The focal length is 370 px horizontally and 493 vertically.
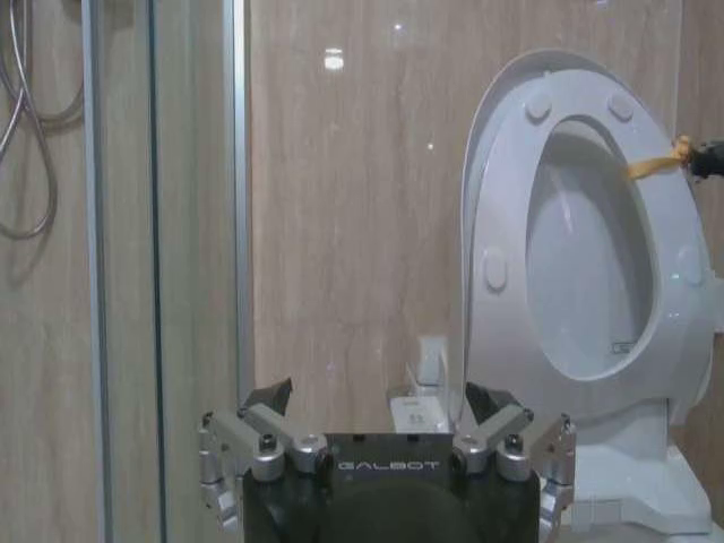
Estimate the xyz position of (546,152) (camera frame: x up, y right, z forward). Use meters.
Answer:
(0.160, 0.315, 0.630)

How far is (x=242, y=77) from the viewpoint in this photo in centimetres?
83.6

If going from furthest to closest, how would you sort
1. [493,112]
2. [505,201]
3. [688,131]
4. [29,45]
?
[688,131] → [29,45] → [493,112] → [505,201]

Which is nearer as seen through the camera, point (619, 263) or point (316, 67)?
point (619, 263)

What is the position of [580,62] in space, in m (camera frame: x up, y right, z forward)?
(0.286, 0.388, 0.651)

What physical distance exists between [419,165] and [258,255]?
1.363 feet

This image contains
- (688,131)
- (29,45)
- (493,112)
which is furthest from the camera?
(688,131)

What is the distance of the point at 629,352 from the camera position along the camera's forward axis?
55.3 centimetres

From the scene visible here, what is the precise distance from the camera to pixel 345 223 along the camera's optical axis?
882 mm

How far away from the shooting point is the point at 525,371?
54.1 cm

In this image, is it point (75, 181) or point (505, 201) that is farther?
point (75, 181)

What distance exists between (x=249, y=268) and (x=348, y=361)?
0.918 feet

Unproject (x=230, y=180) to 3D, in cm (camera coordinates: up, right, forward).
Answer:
(15.9, -29.4, 81.5)

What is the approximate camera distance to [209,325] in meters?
0.74

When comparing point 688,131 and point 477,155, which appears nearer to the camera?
point 477,155

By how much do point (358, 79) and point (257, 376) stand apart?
22.59 inches

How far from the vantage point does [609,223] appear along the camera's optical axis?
24.81 inches

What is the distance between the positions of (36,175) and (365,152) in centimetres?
72.9

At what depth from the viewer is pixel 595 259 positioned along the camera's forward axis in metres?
0.63

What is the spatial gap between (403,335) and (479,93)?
482mm

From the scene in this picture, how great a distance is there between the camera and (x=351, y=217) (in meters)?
0.88

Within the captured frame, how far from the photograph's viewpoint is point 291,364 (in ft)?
2.82

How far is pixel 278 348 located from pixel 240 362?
91 millimetres
